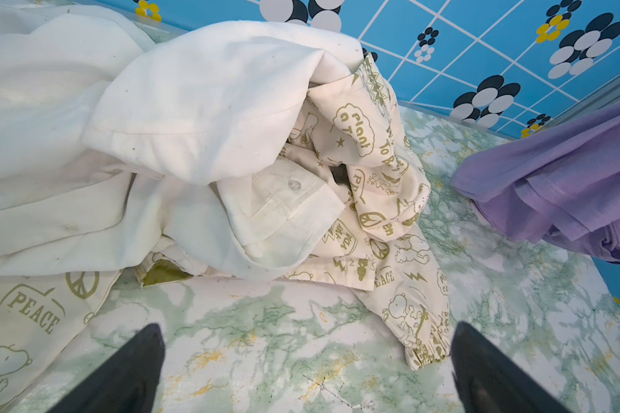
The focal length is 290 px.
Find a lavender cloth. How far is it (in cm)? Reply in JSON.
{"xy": [608, 174], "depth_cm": 35.4}
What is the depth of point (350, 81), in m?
0.242
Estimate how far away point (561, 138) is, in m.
0.401
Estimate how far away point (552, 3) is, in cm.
51.8
